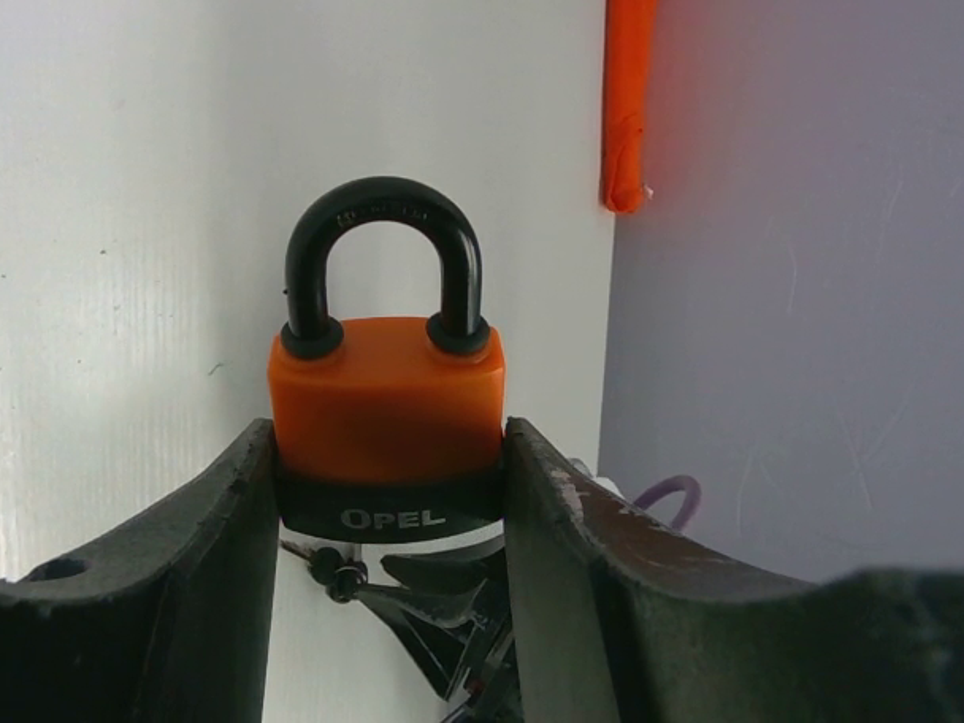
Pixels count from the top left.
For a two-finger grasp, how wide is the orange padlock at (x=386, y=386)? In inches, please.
1.6 in
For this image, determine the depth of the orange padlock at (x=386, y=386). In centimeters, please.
11.8 cm
